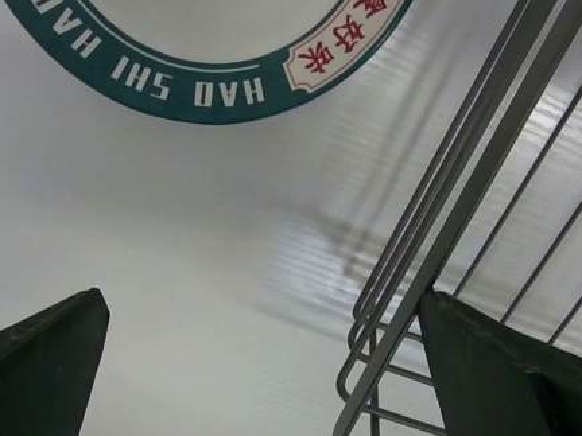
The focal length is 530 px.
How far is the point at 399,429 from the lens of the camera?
12.46 inches

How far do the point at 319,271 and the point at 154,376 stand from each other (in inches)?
4.58

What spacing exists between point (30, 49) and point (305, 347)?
0.201 m

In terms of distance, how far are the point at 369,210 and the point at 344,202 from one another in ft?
0.044

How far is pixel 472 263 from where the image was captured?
27.3cm

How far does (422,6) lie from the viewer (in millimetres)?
225

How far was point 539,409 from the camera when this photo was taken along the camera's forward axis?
0.262ft

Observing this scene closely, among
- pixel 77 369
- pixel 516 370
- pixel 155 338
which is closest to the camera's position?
pixel 516 370

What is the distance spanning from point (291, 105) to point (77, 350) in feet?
0.452

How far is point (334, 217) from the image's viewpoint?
0.263 m

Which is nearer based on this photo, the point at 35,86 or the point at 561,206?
the point at 35,86

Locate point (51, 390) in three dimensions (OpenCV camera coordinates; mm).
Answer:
(-52, 38, 112)

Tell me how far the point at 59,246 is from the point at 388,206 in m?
0.168

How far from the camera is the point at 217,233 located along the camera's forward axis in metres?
0.266

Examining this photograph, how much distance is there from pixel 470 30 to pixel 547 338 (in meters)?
0.174

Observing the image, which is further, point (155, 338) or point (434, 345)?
point (155, 338)

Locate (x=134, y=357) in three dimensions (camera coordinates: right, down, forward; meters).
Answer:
(-0.089, 0.079, 0.295)

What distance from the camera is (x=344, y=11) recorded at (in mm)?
220

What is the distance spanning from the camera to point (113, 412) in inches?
12.19

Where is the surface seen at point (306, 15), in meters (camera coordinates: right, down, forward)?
(0.006, -0.084, 0.223)

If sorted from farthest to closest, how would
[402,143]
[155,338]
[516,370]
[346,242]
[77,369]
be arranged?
[155,338], [346,242], [402,143], [77,369], [516,370]

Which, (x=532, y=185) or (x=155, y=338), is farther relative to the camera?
(x=155, y=338)

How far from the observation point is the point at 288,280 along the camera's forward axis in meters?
0.277
